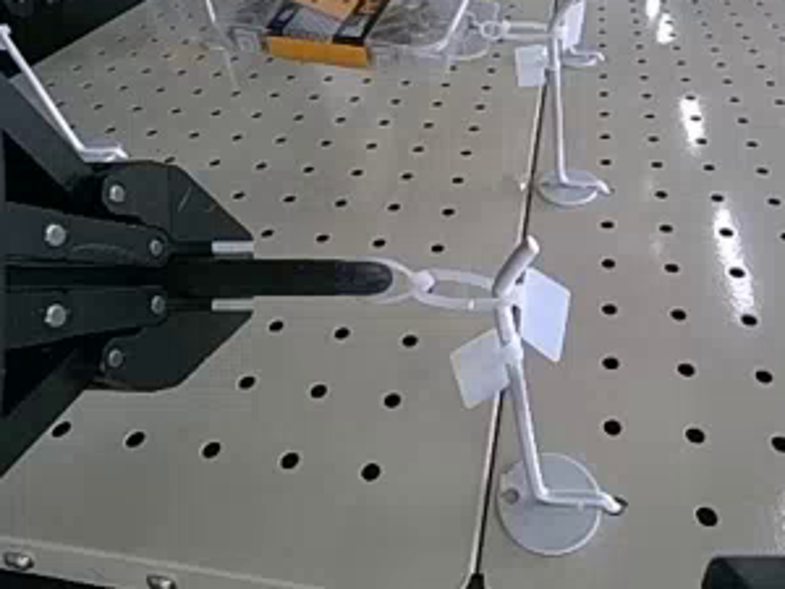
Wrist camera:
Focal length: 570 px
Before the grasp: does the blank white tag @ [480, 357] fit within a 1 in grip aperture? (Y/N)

Y.

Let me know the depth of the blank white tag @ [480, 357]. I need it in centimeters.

13.5 cm.

